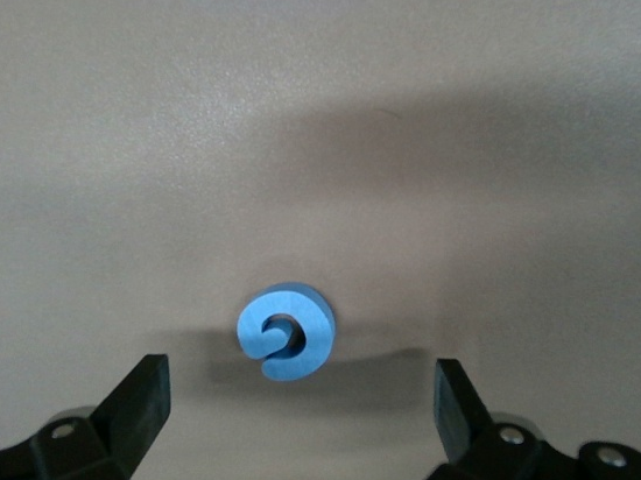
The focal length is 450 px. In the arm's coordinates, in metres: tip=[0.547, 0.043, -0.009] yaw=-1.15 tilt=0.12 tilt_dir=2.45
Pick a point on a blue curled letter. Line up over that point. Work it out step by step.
Blue curled letter: pixel (286, 331)
Spot straight below the gripper: (302, 379)
Offset right in the image ≈ -0.004 m
Offset up in the image ≈ 0.023 m
Image right, in the arm's axes = (cos(yaw), sin(yaw)) = (cos(-1.15), sin(-1.15)) = (0.408, -0.913)
Image up, in the arm's axes = (-sin(yaw), cos(yaw)) = (0.913, 0.408)
Move = offset right × image right + offset up × image up = -0.004 × (0.408, -0.913) + 0.023 × (0.913, 0.408) = (0.019, 0.013) m
New position = tip + move = (0.547, 0.043) + (0.019, 0.013) = (0.566, 0.056) m
Distance to move = √(0.019² + 0.013²) = 0.023 m
Lined up already (within 0.02 m)? 0.023 ≥ 0.02, so no
